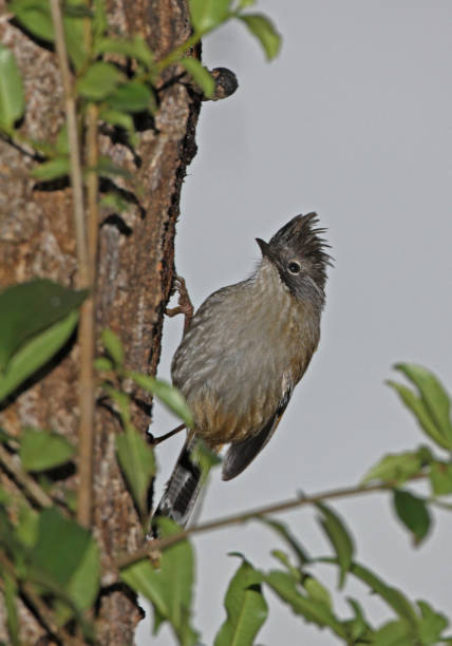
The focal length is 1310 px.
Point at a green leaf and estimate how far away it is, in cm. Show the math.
Position in the image: (168, 585)
Endpoints: (159, 518), (182, 645)
Span in the image = √((182 − 159)² + (645 − 518)²) = 129 px
Physical span ≈ 4.8 cm
Distance from the camera = focal length × physical span / span in the image = 1310 × 4.8 / 129 = 48.7 cm
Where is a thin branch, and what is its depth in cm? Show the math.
Position in the image: (90, 328)
Endpoints: (87, 525), (93, 107)
Span in the image = √((93 − 87)² + (525 − 107)²) = 418 px
Physical span ≈ 15.8 cm
Distance from the camera = focal length × physical span / span in the image = 1310 × 15.8 / 418 = 49.5 cm
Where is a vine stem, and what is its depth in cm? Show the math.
Position in the image: (249, 517)
Endpoints: (116, 559), (422, 473)
Span in the image = √((422 − 116)² + (559 − 473)²) = 318 px
Physical span ≈ 11.8 cm
Distance from the camera = focal length × physical span / span in the image = 1310 × 11.8 / 318 = 48.6 cm
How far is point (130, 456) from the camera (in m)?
0.493
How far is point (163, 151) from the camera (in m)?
0.645
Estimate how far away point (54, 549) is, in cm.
45.4
